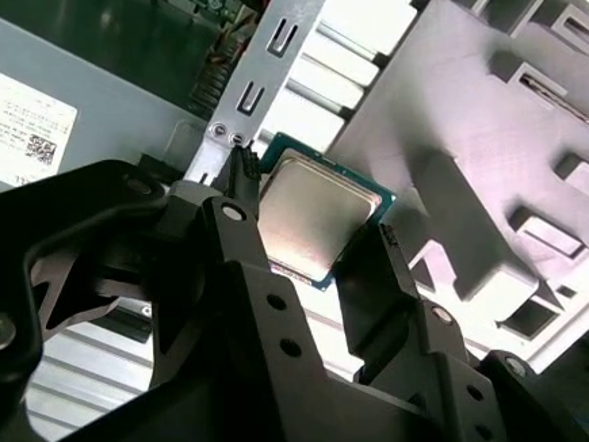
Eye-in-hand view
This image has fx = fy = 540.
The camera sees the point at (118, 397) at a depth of 39.0 centimetres.
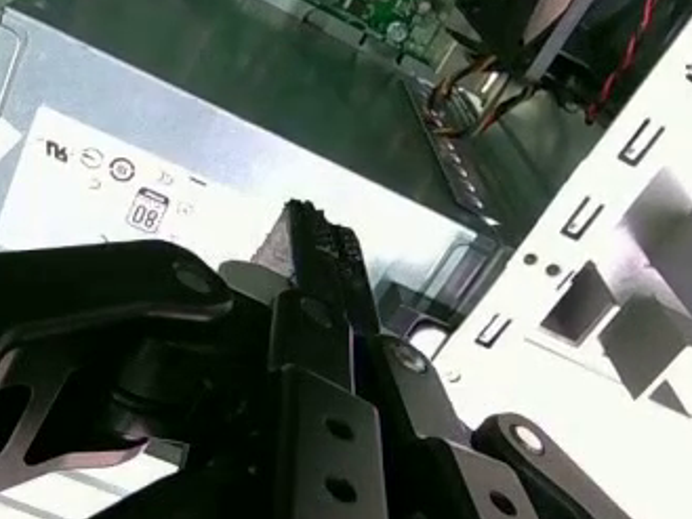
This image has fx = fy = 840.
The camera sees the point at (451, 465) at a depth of 9.7 centimetres.
